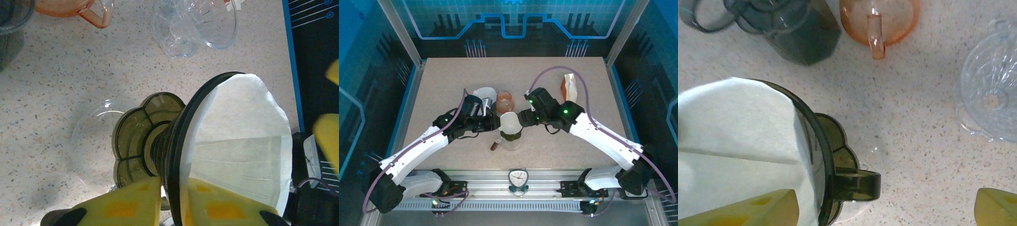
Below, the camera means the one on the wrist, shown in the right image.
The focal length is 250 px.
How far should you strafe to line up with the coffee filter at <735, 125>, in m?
0.084 left
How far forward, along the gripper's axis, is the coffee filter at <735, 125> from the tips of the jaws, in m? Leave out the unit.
0.052
